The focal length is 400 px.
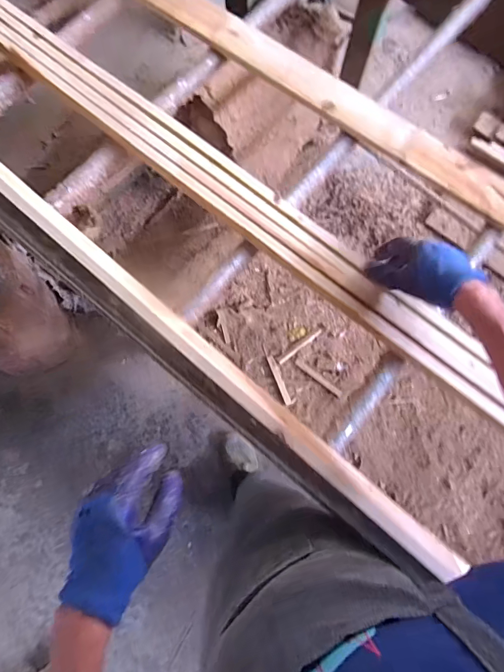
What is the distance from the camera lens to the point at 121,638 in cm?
124.2

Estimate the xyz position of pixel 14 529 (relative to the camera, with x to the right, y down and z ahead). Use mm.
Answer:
(-796, 648, 1335)

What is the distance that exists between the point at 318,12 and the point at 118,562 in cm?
139.6

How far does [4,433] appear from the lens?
139.4 cm

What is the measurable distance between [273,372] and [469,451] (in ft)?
2.488

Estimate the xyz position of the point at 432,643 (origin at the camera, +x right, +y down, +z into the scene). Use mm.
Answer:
(117, 199, 258)

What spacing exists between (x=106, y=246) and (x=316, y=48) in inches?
38.80

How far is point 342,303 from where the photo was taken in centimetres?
60.9

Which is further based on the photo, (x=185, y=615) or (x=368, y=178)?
(x=368, y=178)

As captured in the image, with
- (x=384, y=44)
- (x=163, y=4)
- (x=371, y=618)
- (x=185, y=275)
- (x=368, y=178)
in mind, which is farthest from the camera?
(x=384, y=44)

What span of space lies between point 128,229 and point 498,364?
4.708 feet

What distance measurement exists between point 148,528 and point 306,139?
1.336 meters

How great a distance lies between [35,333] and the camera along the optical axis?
127.3cm

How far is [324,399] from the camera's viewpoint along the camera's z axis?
1428 millimetres

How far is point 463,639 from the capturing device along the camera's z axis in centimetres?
25.2

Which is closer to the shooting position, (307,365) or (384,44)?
(307,365)

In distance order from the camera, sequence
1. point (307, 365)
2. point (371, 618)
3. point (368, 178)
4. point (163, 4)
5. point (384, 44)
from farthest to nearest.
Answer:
point (384, 44) > point (368, 178) > point (307, 365) > point (163, 4) > point (371, 618)

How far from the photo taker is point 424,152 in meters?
0.700

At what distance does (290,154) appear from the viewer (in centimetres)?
133.2

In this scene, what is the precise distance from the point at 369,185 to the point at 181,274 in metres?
0.975

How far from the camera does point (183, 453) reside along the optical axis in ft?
4.553

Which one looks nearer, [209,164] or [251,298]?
[209,164]

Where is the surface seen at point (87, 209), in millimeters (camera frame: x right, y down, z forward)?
(-543, -419, 1318)
